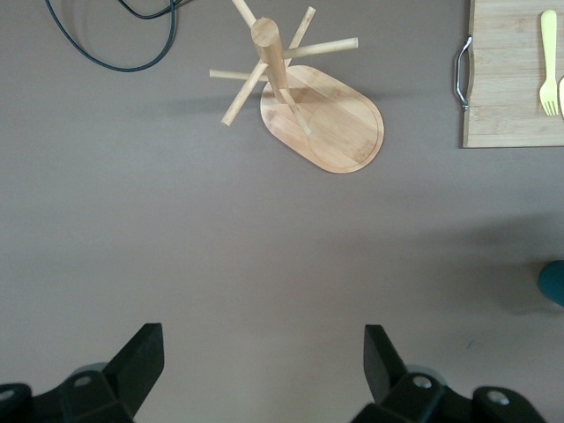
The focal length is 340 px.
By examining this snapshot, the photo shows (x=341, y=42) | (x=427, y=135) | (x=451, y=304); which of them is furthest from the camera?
(x=451, y=304)

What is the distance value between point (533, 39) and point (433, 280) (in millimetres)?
423

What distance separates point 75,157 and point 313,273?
47.9cm

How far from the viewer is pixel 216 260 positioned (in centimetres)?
62.7

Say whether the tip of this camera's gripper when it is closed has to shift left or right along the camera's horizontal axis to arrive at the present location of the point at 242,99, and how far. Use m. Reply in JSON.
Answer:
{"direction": "left", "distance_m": 0.032}

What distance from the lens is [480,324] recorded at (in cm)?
62.3

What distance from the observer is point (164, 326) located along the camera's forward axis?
0.650m

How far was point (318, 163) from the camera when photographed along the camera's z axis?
1.924ft

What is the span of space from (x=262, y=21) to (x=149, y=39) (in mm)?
377

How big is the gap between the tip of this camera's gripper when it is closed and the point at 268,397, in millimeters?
579

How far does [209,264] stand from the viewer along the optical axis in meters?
0.629

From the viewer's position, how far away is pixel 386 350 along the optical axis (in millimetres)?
125

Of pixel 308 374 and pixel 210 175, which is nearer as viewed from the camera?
pixel 210 175

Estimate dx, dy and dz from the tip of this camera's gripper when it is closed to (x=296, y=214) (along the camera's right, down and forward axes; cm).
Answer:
(3.1, -6.4, 44.5)

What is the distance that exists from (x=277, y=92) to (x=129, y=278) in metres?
0.433

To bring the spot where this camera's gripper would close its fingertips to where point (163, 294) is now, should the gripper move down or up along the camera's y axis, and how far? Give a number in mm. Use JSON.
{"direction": "down", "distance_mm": 87}

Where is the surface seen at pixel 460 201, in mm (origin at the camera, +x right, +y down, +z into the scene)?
(307, -24, 593)

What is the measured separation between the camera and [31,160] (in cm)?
61.5

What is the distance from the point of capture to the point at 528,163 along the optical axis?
0.579m

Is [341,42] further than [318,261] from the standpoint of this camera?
No

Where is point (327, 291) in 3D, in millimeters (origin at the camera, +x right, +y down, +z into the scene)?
(78, 139, 626)

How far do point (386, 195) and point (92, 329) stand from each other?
2.000 feet

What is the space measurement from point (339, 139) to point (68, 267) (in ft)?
1.821

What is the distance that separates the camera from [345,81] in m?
0.573

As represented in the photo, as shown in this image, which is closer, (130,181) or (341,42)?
(341,42)

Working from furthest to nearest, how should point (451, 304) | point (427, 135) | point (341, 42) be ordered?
point (451, 304) > point (427, 135) > point (341, 42)

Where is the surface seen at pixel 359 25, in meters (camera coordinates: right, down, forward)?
(0.123, -0.313, 0.560)
